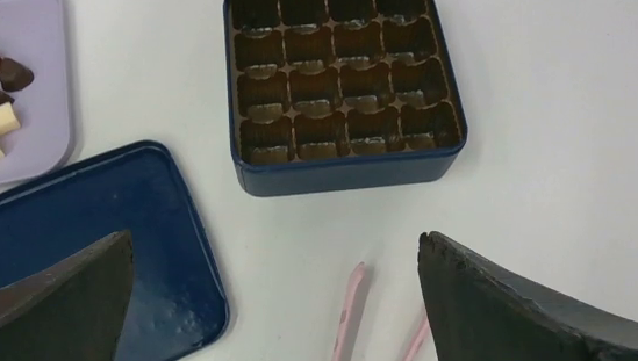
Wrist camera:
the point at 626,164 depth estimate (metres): 0.453
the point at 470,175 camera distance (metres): 0.442
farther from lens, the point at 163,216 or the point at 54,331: point at 163,216
